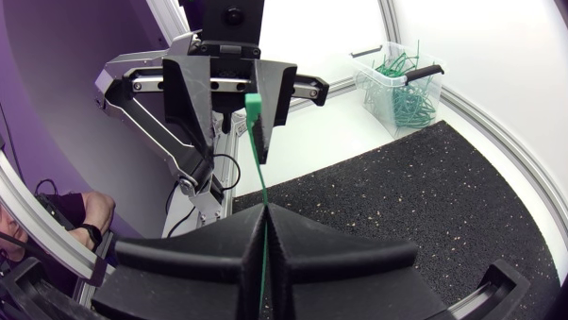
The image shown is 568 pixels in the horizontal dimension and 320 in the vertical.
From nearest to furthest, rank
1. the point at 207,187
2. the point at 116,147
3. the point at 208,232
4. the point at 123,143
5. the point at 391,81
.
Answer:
the point at 208,232
the point at 391,81
the point at 207,187
the point at 116,147
the point at 123,143

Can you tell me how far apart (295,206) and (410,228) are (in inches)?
9.11

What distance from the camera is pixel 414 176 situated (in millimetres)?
377

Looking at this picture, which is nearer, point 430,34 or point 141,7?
point 430,34

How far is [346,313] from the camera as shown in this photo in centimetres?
3.4

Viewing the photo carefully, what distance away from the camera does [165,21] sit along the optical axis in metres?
0.49

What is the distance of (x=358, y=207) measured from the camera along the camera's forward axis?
38.0 centimetres

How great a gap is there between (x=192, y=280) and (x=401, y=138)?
53.3 centimetres

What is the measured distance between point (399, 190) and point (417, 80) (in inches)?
9.60

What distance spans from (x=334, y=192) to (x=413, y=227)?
0.18m

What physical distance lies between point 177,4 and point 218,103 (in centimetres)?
62.5

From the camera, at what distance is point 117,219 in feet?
3.60

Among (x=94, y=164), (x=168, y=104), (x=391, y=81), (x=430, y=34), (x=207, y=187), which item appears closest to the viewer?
(x=168, y=104)

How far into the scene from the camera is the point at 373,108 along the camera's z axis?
21.98 inches

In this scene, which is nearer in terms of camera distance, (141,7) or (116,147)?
(116,147)

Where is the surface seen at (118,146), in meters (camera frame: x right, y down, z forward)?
(-1.228, -0.087, 1.249)

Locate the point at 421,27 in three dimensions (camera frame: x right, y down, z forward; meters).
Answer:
(0.462, -0.422, 0.495)

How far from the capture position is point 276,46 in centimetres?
65.8

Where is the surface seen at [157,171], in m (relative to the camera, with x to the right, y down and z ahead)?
(-1.118, 0.110, 1.662)

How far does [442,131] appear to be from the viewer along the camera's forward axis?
1.401 feet

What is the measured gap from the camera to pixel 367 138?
0.53m

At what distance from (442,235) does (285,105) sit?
13.00 inches

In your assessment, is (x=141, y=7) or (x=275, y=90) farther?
(x=141, y=7)
